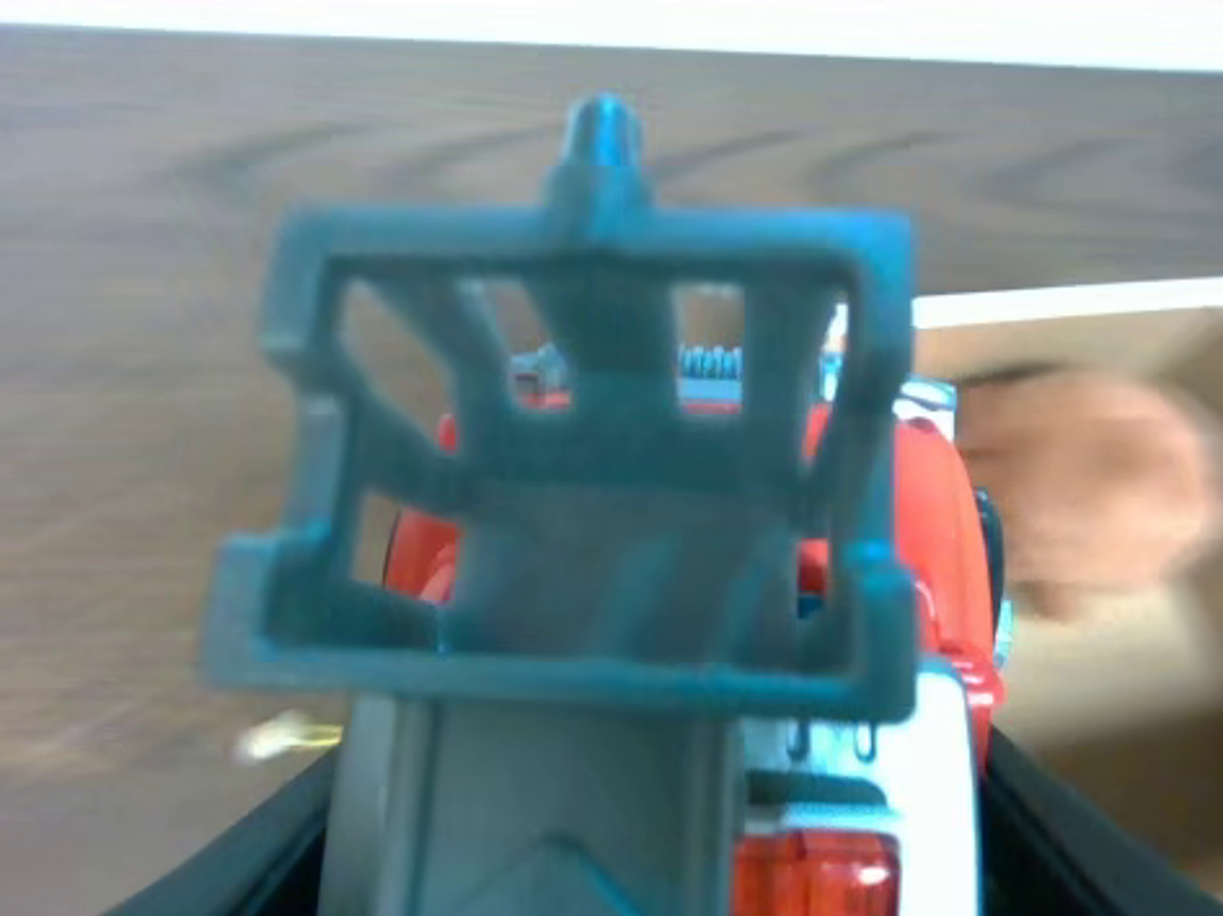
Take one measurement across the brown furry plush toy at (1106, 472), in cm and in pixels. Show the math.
Actual size ≈ 7.8 cm
Edges: (1068, 371), (1148, 582)
Size in pixels = √((1148 - 1068)² + (582 - 371)²) = 226 px
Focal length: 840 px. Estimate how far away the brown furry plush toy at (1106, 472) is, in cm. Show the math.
Depth = focal length × actual size / size in pixels = 840 × 7.8 / 226 = 29.0 cm
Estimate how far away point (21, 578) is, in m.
0.285
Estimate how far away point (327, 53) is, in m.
0.420
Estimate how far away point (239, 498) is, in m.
0.311
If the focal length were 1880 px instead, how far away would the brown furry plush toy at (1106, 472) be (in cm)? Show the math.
Depth = focal length × actual size / size in pixels = 1880 × 7.8 / 226 = 64.9 cm
